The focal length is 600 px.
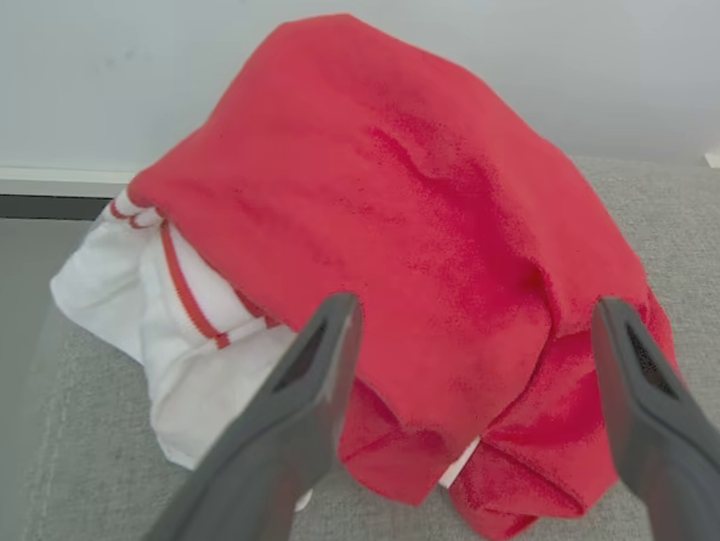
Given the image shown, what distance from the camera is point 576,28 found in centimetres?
45.1

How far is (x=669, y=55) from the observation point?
0.460m

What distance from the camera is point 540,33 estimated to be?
0.458m

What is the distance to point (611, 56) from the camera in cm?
46.7

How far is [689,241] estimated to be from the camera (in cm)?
27.5

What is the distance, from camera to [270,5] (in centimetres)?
46.3

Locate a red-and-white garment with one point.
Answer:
(389, 275)

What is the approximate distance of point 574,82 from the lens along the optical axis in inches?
19.38
